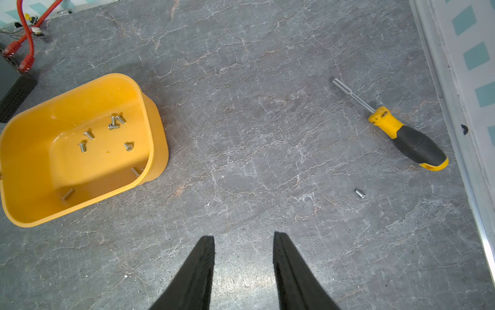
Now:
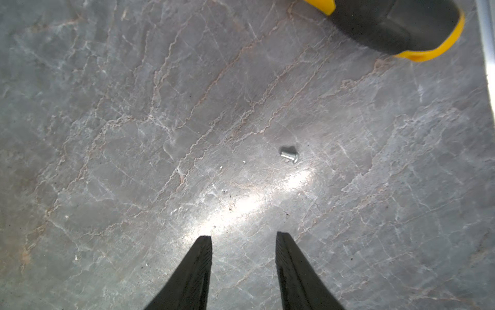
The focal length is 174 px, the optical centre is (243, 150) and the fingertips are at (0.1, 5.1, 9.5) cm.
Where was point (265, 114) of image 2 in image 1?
[352, 167]
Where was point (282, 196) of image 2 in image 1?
[349, 216]
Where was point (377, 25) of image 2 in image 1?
[413, 148]
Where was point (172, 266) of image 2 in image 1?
[264, 237]
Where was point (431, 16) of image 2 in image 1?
[434, 153]
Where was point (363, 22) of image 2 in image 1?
[407, 146]
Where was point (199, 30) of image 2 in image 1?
[334, 123]
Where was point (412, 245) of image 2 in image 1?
[430, 291]
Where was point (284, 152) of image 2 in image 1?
[357, 190]
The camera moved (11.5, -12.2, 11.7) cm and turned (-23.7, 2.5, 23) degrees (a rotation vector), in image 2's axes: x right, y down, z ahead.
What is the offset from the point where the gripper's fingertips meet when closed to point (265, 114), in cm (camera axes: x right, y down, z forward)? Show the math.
In image 1: (352, 167)
Lens distortion: small
Without the rotation = (352, 167) rotated by (23.7, -2.5, -23) degrees = (335, 48)
Shift in x = 335 - 265 = 70 px
Pixels from centre = 335 - 243 = 92 px
Depth = (focal length * move right - pixels from centre * move ahead) / shift = (174 * 11.5 - 92 * 11.7) / 70 = (2001 - 1076.4) / 70 = 924.6 / 70 = 13.2 cm
Right of the camera: about 1.6 cm
Down from the camera: about -2.5 cm
From the fingertips = (right, down, depth) - fingertips = (1.6, -2.5, 13.2) - (0.1, 5.1, 9.5) = (1.5, -7.6, 3.7) cm
Would closing now pinch that exact spot? no
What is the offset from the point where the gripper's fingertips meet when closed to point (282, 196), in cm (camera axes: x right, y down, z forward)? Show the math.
In image 1: (349, 216)
Lens distortion: small
Without the rotation = (349, 216) rotated by (23.7, -2.5, -23) degrees = (340, 100)
Shift in y = 100 - 196 = -96 px
Pixels from centre = 100 - 150 = -50 px
Depth = (focal length * move down - pixels from centre * move ahead) / shift = (174 * (-12.2) - (-50) * 11.7) / (-96) = (-2122.8 - (-585)) / (-96) = -1537.8 / (-96) = 16.0 cm
Right of the camera: about 3.5 cm
Down from the camera: about 4.0 cm
From the fingertips = (right, down, depth) - fingertips = (3.5, 4.0, 16.0) - (0.1, 5.1, 9.5) = (3.4, -1.1, 6.5) cm
Would closing now pinch that exact spot? no
